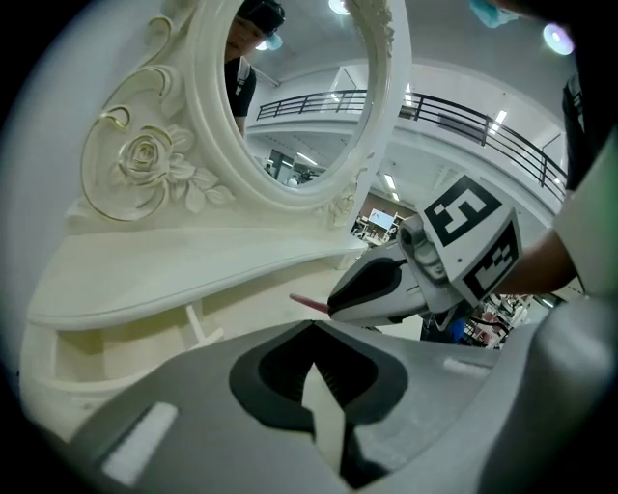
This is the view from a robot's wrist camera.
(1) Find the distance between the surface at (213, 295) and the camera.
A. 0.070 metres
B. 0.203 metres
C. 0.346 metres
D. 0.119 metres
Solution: B. 0.203 metres
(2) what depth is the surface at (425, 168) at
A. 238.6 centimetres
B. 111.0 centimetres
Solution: A. 238.6 centimetres
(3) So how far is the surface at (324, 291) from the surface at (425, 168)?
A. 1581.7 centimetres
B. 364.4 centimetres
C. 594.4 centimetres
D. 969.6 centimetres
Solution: B. 364.4 centimetres
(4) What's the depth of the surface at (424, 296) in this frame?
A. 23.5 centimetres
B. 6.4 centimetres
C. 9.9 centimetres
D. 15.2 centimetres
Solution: C. 9.9 centimetres
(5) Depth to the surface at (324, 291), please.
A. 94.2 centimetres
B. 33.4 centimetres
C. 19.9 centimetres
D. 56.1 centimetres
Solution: B. 33.4 centimetres
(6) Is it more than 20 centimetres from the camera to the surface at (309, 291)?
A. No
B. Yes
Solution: B. Yes
